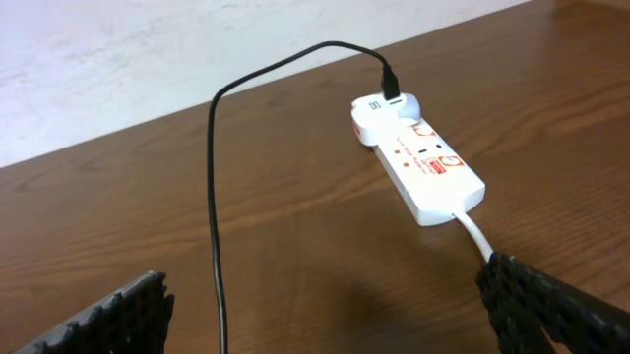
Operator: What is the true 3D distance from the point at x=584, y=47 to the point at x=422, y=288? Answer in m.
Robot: about 0.42 metres
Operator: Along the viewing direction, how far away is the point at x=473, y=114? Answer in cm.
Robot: about 38 centimetres
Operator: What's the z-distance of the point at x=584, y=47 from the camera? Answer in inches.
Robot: about 17 inches
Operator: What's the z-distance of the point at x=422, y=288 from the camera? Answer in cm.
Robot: about 24 centimetres
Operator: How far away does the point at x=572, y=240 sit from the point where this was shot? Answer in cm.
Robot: about 24 centimetres
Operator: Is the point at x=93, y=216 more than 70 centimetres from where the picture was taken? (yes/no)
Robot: no
